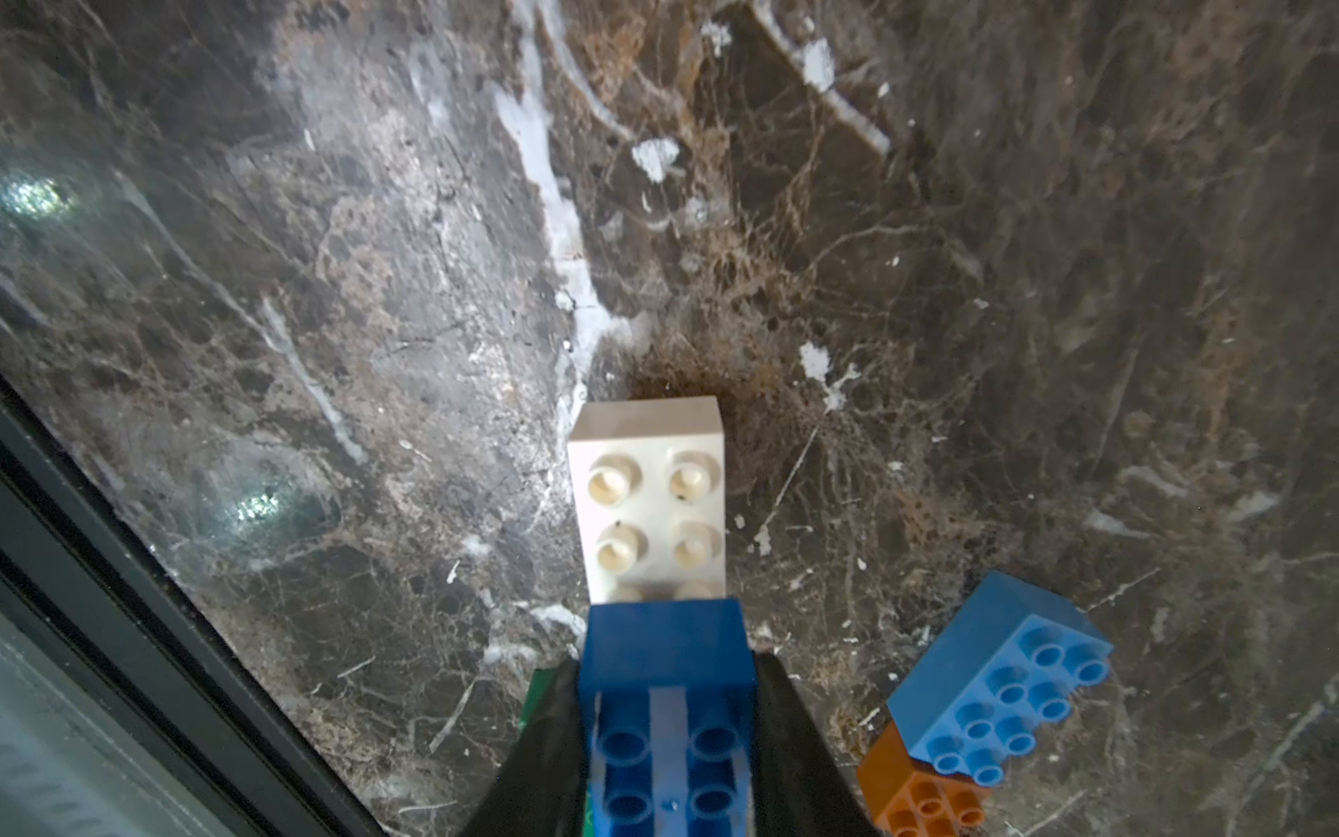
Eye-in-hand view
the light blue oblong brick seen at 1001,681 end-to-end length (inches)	2.6
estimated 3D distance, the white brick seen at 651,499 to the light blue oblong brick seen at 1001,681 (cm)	12.9
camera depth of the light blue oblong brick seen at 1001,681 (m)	0.143
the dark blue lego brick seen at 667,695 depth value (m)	0.084
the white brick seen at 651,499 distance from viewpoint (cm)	9.8
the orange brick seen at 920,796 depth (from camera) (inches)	6.5
